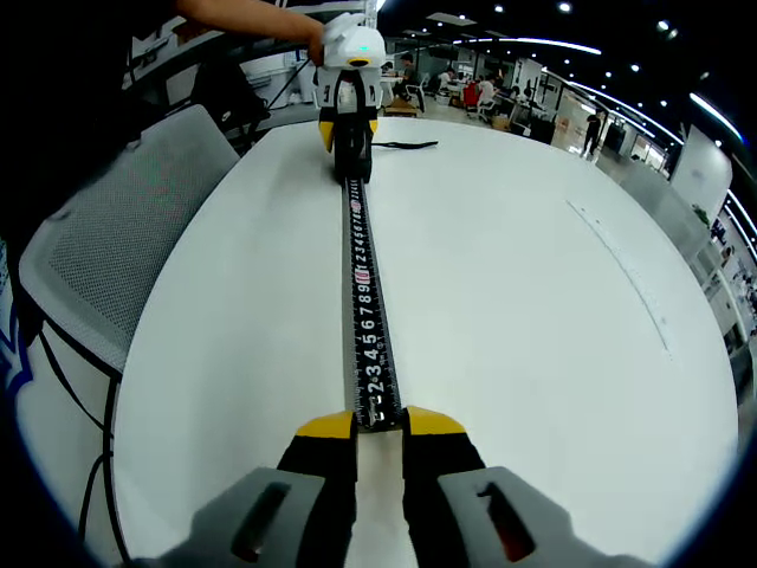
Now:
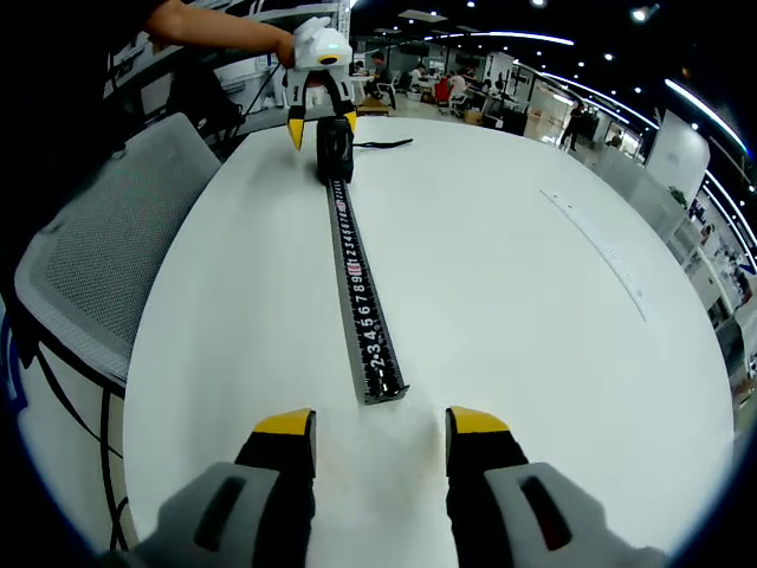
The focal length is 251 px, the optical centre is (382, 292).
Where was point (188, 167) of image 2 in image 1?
[204, 160]
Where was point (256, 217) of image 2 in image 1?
[265, 217]
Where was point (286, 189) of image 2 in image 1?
[301, 189]
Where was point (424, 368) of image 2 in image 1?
hidden
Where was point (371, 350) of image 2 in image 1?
moved
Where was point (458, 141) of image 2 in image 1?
[486, 146]
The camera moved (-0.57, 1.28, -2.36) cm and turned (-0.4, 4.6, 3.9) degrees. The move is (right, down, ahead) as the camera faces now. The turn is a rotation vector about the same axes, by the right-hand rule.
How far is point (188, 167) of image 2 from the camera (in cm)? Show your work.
In image 1: (204, 160)
Lens distortion: too large to triangulate
Depth by eye ≈ 29.7 cm
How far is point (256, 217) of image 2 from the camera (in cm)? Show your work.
In image 1: (265, 217)
Lens distortion: too large to triangulate
Depth by eye ≈ 26.1 cm
